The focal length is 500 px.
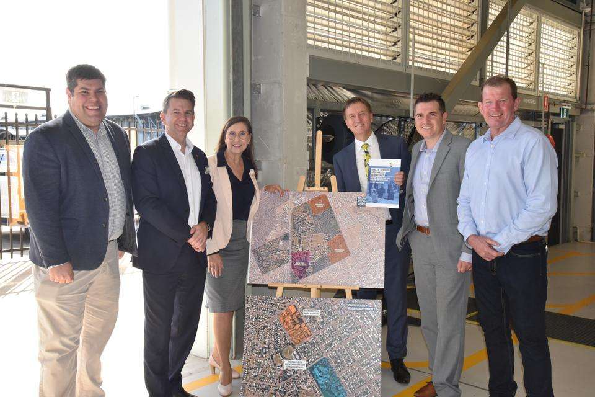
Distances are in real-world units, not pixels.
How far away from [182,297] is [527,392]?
2091mm

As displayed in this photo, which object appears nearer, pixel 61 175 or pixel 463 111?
pixel 61 175

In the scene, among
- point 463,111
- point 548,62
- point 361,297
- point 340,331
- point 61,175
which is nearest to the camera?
point 61,175

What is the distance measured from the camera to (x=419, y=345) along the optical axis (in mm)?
4391

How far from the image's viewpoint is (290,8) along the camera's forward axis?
3.91 m

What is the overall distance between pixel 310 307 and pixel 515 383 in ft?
4.29

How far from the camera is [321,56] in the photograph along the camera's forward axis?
529 centimetres

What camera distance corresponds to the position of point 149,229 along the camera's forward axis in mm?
2930

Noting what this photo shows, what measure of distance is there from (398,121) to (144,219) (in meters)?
2.75

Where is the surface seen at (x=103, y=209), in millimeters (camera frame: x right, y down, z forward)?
(-1044, 58, 2676)

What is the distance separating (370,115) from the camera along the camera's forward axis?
355cm

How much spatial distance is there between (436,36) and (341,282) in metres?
4.90

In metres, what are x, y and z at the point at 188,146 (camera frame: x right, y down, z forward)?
(-0.68, -0.32, 3.09)

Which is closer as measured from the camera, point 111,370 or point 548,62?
point 111,370

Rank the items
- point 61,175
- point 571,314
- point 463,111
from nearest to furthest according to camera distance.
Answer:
point 61,175 → point 571,314 → point 463,111

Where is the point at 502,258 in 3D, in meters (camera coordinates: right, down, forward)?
(1.13, 0.33, 2.74)

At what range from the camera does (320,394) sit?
297cm

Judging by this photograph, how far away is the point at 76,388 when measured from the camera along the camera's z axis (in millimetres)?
2936

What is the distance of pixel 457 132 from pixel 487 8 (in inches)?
81.4

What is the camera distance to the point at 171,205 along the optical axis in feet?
9.61

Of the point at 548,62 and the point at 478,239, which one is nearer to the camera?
the point at 478,239

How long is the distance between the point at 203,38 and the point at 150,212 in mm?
1628

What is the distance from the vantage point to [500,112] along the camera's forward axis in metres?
2.72
